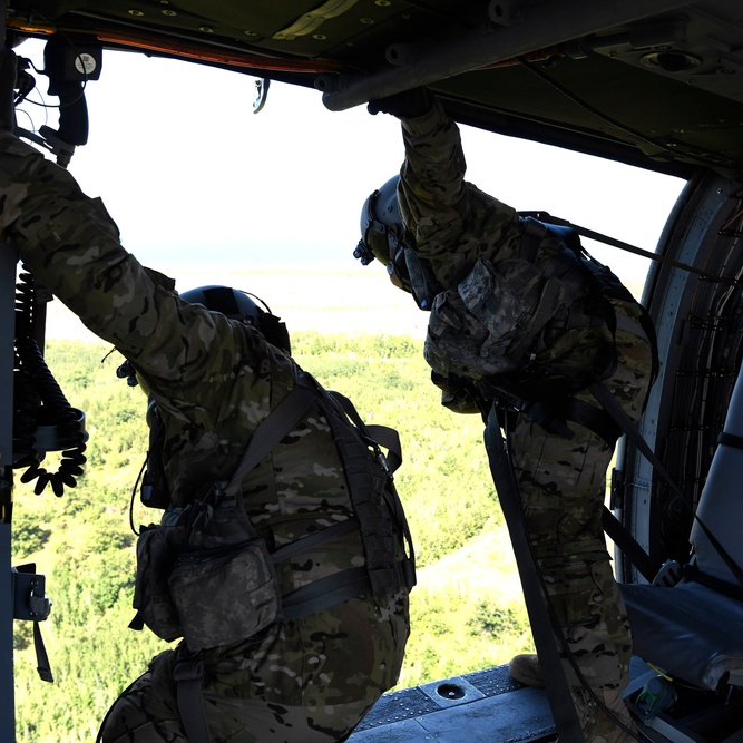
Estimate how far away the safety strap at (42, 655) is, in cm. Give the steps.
Edge pixels: (33, 622), (49, 682)
Physical size ≈ 13.4 cm
Size in the image = sqrt((49 - 33)^2 + (682 - 622)^2) = 62 px
Focal length ≈ 860 px
Depth = focal length * physical size / size in the image = 860 * 13.4 / 62 = 185.9 cm
